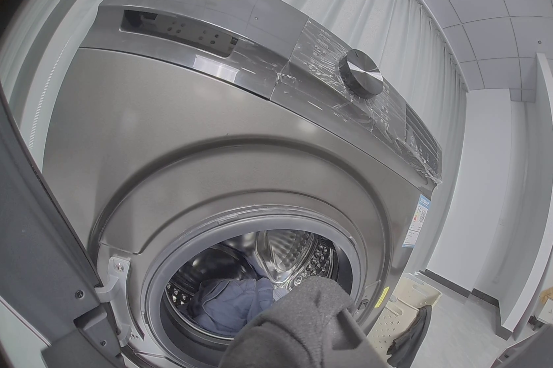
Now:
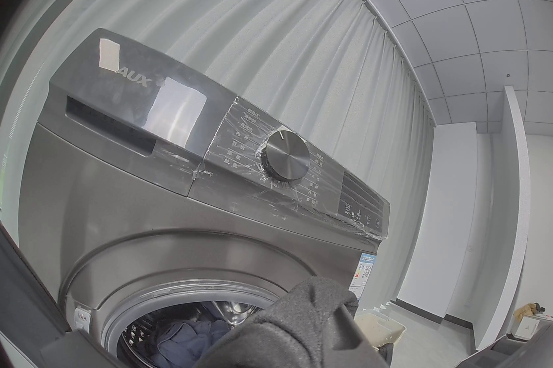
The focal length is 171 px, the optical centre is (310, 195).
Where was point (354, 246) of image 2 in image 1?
[415, 184]
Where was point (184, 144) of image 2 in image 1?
[268, 45]
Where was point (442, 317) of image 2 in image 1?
[470, 291]
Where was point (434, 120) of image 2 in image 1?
[466, 84]
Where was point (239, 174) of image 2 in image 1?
[323, 82]
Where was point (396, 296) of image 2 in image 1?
[425, 267]
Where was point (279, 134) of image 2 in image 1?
[355, 52]
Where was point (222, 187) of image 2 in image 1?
[305, 95]
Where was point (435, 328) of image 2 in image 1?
[462, 301]
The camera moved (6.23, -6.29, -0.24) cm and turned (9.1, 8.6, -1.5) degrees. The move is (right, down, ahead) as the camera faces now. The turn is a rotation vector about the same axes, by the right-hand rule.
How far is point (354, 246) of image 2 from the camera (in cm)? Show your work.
Same point in image 1: (415, 184)
Lens distortion: too large to triangulate
Depth ≈ 30.0 cm
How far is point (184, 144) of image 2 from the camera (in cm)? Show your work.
Same point in image 1: (268, 45)
Lens distortion: too large to triangulate
Depth ≈ 12.8 cm
